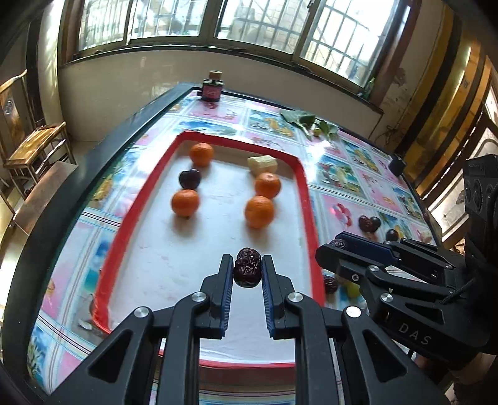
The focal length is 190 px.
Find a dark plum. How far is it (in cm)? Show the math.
Position in the image: (189, 178)
Edge pixels: (178, 178), (201, 179)
Size in pixels = √((201 - 178)² + (179 - 178)²) = 23 px
Real size ≈ 2.9 cm
Depth = focal length · real size / size in pixels = 190 · 2.9 / 23 = 24.0 cm
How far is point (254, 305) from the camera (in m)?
0.171
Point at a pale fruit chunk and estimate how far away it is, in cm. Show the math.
Position in the image: (262, 164)
Edge pixels: (249, 168), (277, 161)
Size in pixels = √((277 - 249)² + (168 - 161)²) = 29 px
Real size ≈ 4.4 cm
Depth = focal length · real size / size in pixels = 190 · 4.4 / 29 = 28.8 cm
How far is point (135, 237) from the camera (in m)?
0.181
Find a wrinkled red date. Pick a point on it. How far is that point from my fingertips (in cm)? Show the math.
Where the fingertips would meet: pixel (246, 260), depth ≈ 13.1 cm
Wrinkled red date: pixel (247, 271), depth ≈ 11.1 cm
Ahead = object depth - fingertip depth = 11.1 - 13.1 = -2.0 cm
Right of the fingertips ≈ 0.1 cm
Down from the fingertips ≈ 0.1 cm
Distance = √(ahead² + right² + down²) = √((-2.0)² + 0.1² + 0.1²) = 2.0 cm
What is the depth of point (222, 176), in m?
0.272
